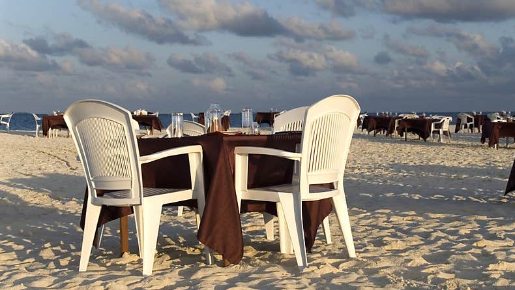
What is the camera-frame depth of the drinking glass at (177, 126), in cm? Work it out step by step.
Edge pixels: (177, 112), (177, 137)
Real size across the view ≈ 17.9 cm
Size in pixels = 137 - 112 = 25 px
Focal length ≈ 610 px
Depth = focal length × real size / size in pixels = 610 × 17.9 / 25 = 436.8 cm
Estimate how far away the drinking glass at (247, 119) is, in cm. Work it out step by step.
Edge pixels: (247, 108), (247, 134)
Real size across the view ≈ 19.1 cm
Size in pixels = 134 - 108 = 26 px
Depth = focal length × real size / size in pixels = 610 × 19.1 / 26 = 448.1 cm
